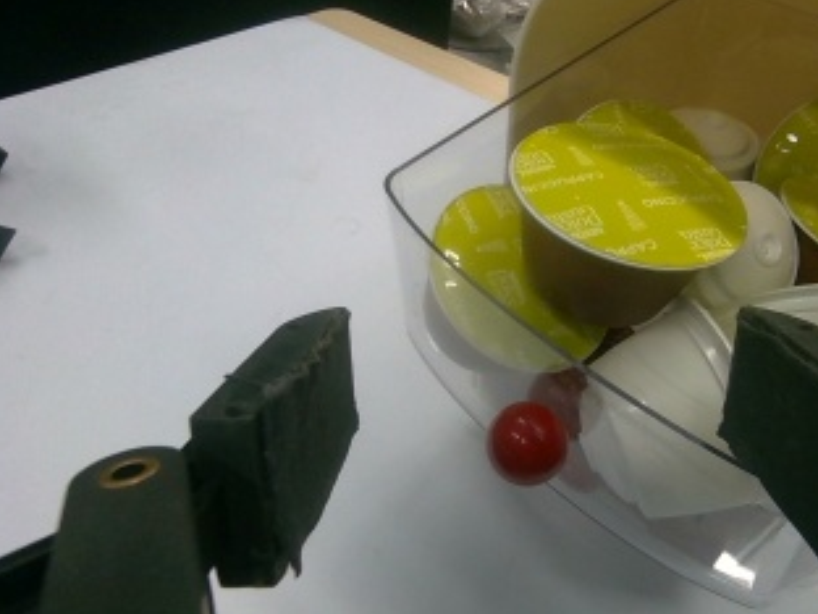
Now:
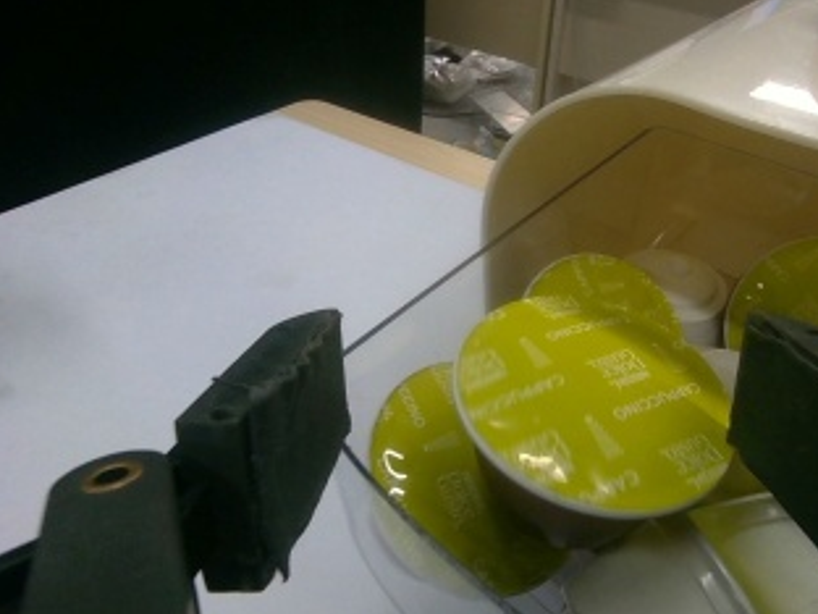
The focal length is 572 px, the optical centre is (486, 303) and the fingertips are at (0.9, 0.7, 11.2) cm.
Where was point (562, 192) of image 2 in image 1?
[602, 44]
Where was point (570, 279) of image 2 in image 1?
[610, 117]
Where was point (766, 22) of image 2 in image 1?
out of view
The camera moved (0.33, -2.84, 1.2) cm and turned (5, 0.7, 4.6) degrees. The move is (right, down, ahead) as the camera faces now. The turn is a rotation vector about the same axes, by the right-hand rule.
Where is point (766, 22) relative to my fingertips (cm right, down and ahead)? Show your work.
Match in image 1: out of view, so can't triangulate
Estimated depth ≈ 13.8 cm
Right of the camera = (x − centre x) × depth / focal length = (766 − 486) × 13.8 / 572 = 6.8 cm
Down from the camera = (y − centre y) × depth / focal length = (22 − 303) × 13.8 / 572 = -6.8 cm
Offset = (right, down, depth) − fingertips = (6.8, -6.8, 13.8) − (0.9, 0.7, 11.2) = (5.9, -7.5, 2.6) cm
Between the fingers? no
